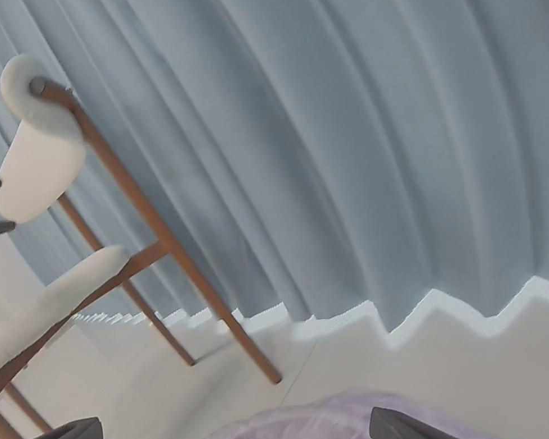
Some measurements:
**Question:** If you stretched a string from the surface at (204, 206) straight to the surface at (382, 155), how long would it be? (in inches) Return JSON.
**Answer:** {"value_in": 17.3}

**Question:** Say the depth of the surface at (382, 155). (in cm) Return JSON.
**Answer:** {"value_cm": 46.5}

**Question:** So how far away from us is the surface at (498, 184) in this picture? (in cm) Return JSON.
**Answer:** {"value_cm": 37.2}

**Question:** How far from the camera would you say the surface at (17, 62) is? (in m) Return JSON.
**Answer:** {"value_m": 0.300}

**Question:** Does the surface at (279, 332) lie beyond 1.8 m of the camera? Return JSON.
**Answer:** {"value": false}

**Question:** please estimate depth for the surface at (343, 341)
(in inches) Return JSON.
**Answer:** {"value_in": 23.6}

